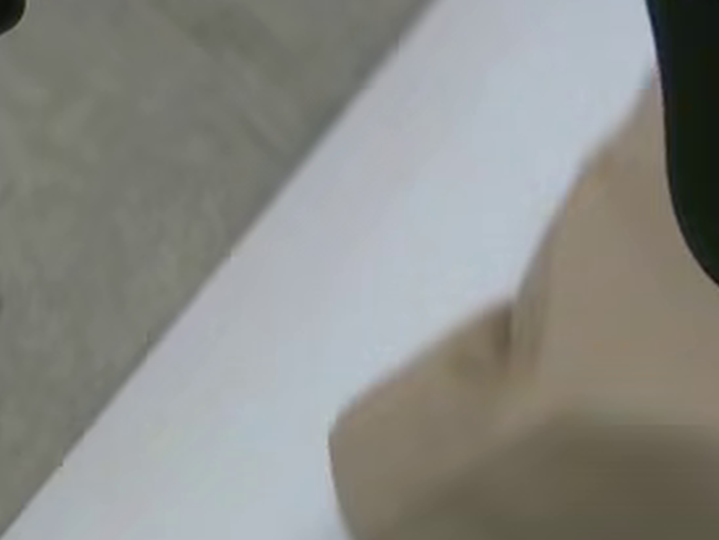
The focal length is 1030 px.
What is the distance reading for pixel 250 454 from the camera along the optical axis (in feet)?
1.56

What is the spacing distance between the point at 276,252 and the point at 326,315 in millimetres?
126

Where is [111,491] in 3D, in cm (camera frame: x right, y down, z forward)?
(-13.9, 12.4, 57.0)

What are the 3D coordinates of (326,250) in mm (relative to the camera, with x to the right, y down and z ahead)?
(-19, -11, 581)

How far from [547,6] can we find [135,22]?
26.4 centimetres

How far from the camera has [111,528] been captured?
1.757 feet

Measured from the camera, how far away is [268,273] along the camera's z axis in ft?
2.04

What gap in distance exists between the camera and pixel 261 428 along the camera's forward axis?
0.49 meters

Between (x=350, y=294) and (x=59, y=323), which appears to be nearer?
(x=350, y=294)

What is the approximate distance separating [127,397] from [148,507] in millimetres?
149

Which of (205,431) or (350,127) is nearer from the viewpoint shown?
(205,431)

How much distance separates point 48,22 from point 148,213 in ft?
0.46

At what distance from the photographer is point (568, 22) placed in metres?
0.55

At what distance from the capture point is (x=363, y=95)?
0.73 meters

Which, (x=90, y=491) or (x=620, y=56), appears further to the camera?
(x=90, y=491)

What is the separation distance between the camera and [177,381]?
610 mm

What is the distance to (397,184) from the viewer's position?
570 millimetres

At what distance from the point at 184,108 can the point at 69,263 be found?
0.426 feet

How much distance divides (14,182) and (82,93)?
7.3cm

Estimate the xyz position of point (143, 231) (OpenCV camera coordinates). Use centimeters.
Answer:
(-14.6, -2.6, 68.0)

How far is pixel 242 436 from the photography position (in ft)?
1.62
